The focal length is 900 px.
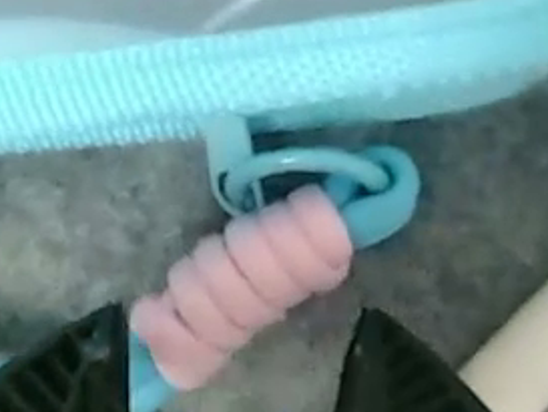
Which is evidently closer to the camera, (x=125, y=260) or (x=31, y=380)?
(x=31, y=380)

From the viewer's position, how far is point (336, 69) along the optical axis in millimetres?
115

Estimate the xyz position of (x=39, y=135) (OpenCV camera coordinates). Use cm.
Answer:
(-3.2, -1.0, 12.0)

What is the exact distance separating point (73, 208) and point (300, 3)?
0.047 m

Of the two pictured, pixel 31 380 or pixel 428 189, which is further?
pixel 428 189

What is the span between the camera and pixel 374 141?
13.6 centimetres

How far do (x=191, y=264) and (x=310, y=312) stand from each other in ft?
0.073

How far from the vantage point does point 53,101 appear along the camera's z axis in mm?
117

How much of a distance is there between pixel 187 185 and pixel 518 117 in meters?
0.050

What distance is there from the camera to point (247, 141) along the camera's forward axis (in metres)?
0.129

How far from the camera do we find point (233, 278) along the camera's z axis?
12.5 cm

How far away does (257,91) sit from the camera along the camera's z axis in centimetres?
11.6

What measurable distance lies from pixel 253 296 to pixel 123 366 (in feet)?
0.067

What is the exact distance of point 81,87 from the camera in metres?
0.116

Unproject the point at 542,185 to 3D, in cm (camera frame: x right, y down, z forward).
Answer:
(3.9, -0.3, 13.6)

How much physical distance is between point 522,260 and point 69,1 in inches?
3.08

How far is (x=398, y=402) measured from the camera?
0.110m

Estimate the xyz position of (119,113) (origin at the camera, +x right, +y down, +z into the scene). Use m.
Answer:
(-0.020, -0.012, 0.117)

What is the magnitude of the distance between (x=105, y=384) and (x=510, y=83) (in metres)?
0.068

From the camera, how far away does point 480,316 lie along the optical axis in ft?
0.457

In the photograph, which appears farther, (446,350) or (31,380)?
(446,350)
